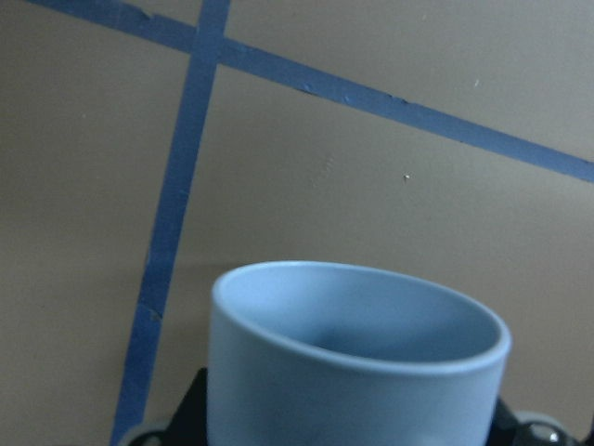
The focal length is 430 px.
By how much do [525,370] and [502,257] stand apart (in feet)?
0.195

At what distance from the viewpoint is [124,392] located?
0.158 meters

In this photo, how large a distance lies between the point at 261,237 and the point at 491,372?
0.304ft

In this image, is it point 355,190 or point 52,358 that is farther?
point 355,190

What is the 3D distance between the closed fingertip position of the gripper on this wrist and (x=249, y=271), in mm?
50

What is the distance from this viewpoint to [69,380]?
152 millimetres

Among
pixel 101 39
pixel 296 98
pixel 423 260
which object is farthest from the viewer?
pixel 423 260

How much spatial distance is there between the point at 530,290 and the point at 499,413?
0.115 m

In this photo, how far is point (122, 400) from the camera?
15.8 cm

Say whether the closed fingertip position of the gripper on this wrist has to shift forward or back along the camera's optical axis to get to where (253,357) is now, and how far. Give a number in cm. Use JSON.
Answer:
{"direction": "back", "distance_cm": 6.0}

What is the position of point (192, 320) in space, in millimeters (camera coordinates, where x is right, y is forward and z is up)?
(-40, 163, -36)

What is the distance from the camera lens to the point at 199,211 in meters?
0.161

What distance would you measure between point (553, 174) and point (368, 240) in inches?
4.04

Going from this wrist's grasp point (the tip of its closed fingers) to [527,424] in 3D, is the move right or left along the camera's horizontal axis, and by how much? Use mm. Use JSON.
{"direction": "right", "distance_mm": 45}

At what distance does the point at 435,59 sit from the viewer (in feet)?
0.606

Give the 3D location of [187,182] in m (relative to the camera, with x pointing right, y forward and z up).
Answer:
(-0.041, 0.159, 0.015)

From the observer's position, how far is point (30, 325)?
147 mm

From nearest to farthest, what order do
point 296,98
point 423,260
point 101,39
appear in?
point 101,39, point 296,98, point 423,260

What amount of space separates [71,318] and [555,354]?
0.223m

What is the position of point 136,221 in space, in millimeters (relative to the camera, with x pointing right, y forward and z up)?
(-58, 155, 1)

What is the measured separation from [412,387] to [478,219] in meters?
0.124

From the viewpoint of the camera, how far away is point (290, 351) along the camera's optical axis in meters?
0.095

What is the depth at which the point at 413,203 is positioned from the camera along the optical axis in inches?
7.37

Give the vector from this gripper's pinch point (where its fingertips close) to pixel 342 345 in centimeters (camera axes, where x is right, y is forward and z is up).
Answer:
(0.4, -0.1, 1.3)

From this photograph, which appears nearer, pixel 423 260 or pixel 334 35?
pixel 334 35

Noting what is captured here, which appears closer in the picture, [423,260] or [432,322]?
[432,322]

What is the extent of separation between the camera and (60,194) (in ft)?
0.481
